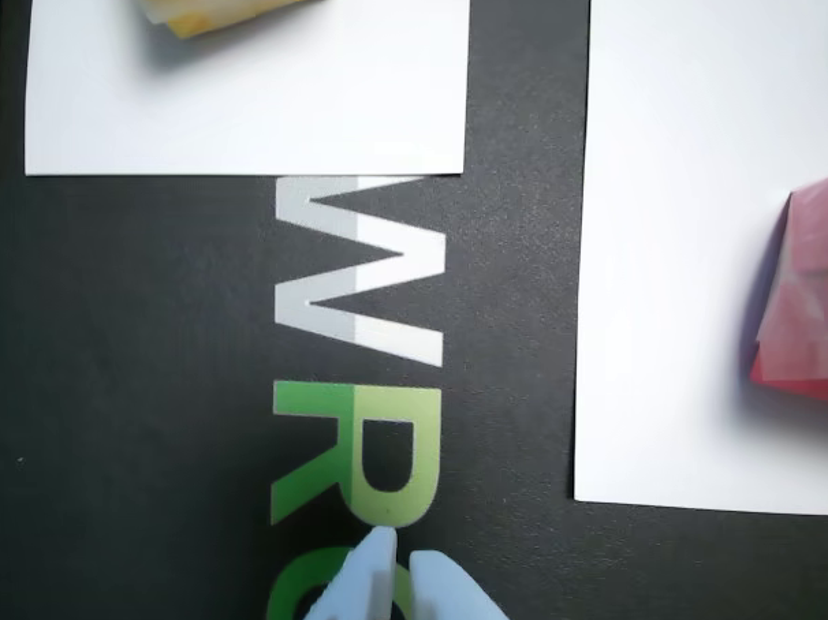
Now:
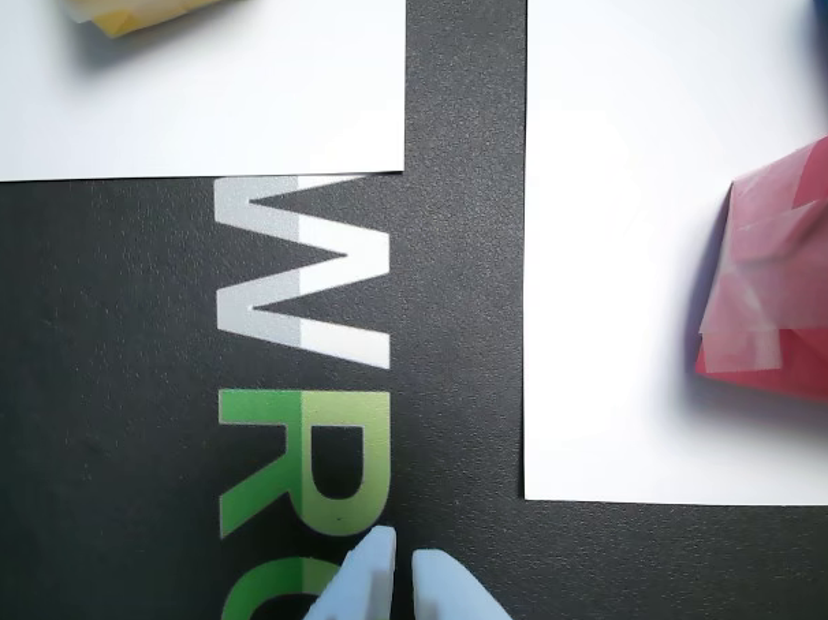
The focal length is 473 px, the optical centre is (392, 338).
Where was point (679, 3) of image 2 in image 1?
out of view
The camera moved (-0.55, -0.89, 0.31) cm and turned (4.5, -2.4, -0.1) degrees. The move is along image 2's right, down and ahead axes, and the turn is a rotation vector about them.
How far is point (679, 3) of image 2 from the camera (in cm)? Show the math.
In image 1: out of view, so can't triangulate
Estimated depth ≈ 10.4 cm
